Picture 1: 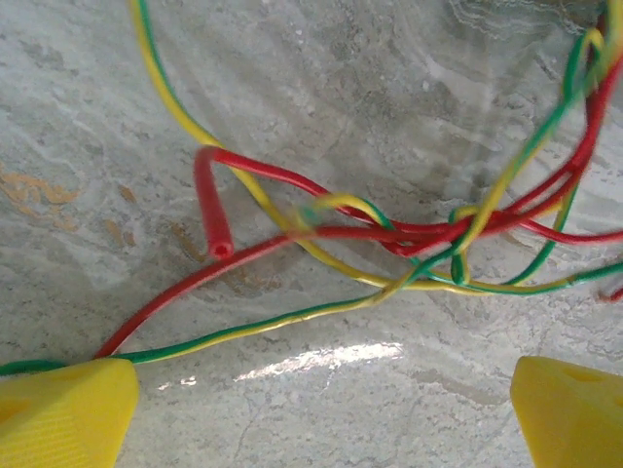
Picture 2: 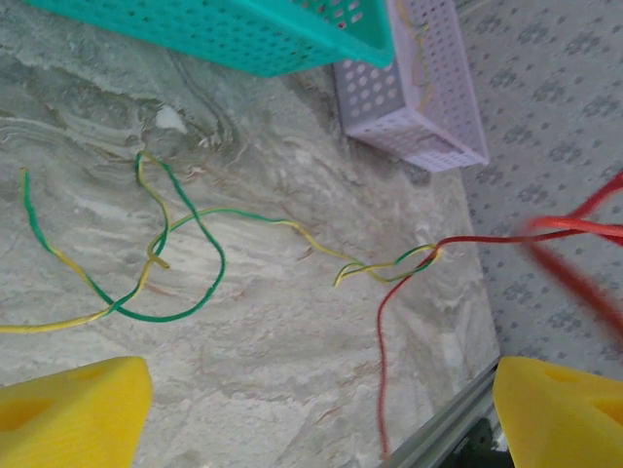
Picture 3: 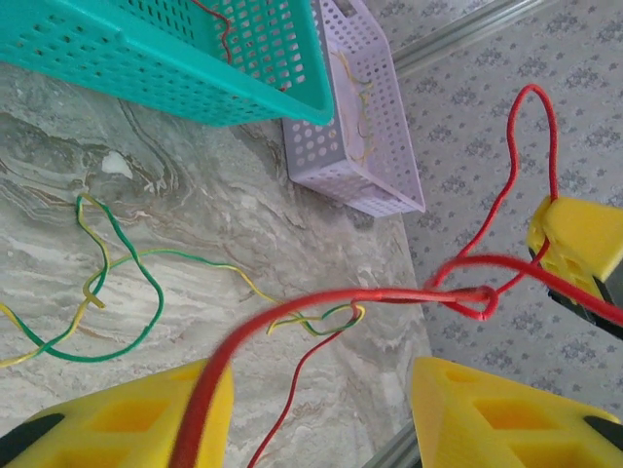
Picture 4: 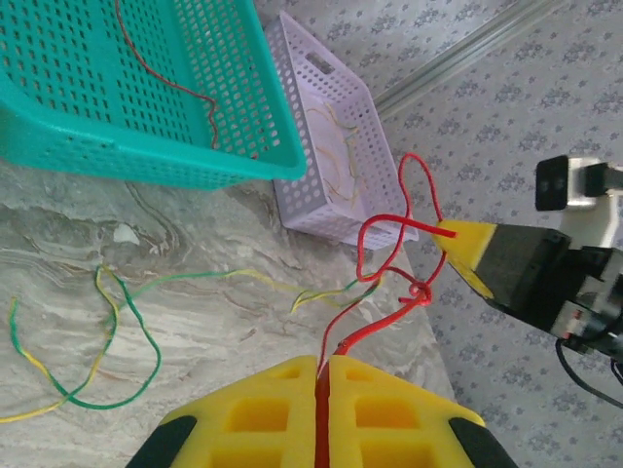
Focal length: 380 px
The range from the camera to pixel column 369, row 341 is 54.6 cm.
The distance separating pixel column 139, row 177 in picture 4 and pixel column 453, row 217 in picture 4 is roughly 65.6 cm.
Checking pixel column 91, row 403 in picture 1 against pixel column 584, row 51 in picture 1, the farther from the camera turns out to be pixel column 584, row 51 in picture 1.
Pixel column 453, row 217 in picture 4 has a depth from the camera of 81.3 cm.
